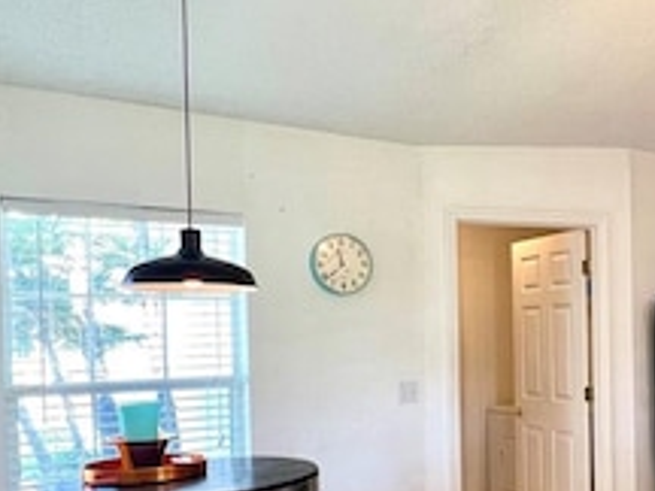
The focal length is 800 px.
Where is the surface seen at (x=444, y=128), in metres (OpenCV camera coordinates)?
(0.58, -0.55, 3.88)

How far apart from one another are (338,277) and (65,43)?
137cm

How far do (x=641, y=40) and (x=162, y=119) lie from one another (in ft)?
6.53

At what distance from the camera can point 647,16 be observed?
3039 millimetres

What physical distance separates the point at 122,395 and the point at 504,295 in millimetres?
3148

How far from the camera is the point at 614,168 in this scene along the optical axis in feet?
13.4

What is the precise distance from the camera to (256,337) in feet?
12.1

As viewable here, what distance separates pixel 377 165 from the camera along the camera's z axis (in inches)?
157

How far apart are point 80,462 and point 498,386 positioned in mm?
3174

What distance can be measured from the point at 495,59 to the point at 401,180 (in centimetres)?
90

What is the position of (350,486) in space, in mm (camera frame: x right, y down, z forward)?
(120, 1135, 3795)

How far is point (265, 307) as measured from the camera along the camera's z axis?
3.73 m

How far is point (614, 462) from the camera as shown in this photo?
4015mm

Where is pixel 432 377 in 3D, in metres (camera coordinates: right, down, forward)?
(0.53, 0.65, 3.96)

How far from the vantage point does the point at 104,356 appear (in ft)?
11.6

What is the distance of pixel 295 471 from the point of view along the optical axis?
2574 millimetres

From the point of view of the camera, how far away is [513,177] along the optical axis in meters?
4.08

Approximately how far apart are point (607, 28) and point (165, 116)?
1838 mm
